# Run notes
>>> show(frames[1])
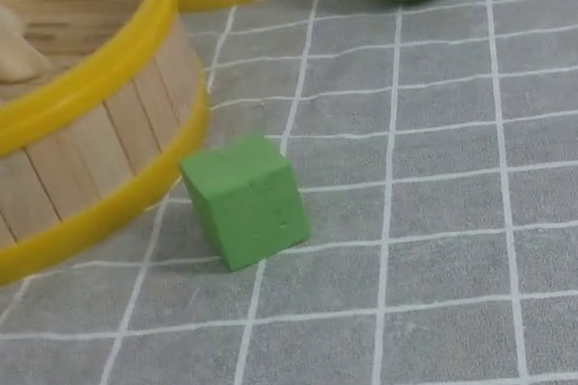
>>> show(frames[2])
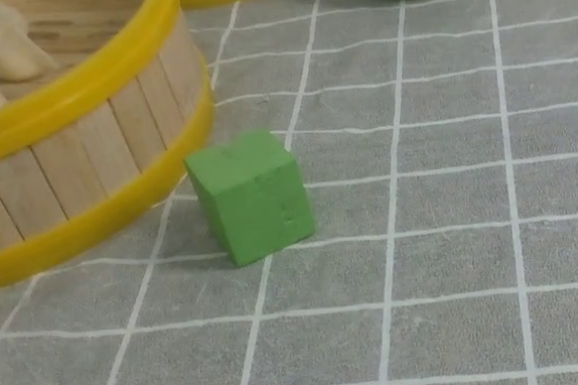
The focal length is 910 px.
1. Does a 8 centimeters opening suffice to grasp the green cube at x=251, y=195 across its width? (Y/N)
Y.
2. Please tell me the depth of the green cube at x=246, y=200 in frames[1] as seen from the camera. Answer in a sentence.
Its depth is about 34.0 centimeters.
